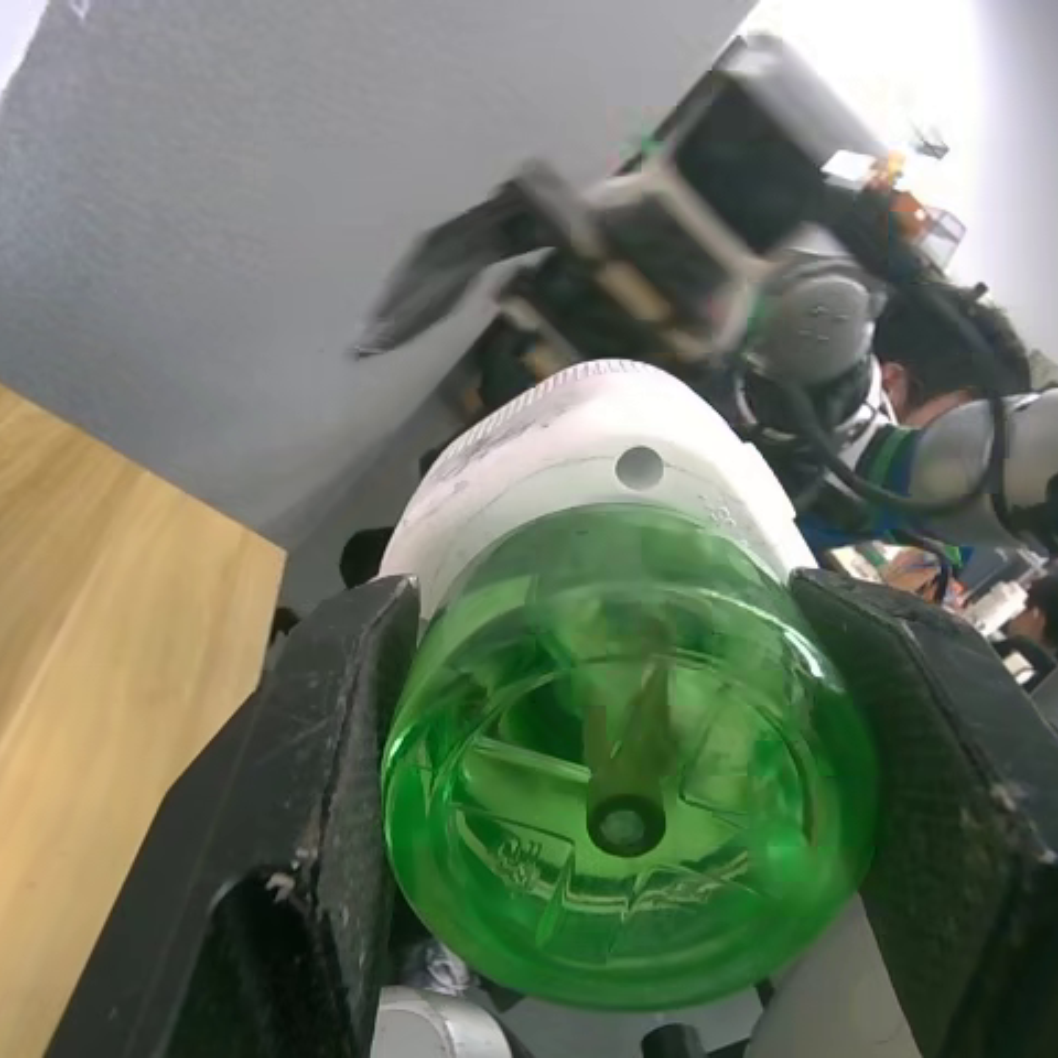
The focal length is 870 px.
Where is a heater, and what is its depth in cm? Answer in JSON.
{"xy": [591, 455], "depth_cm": 10.9}
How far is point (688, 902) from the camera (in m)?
0.082
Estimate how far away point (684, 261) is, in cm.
23.1
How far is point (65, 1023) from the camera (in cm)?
5.2
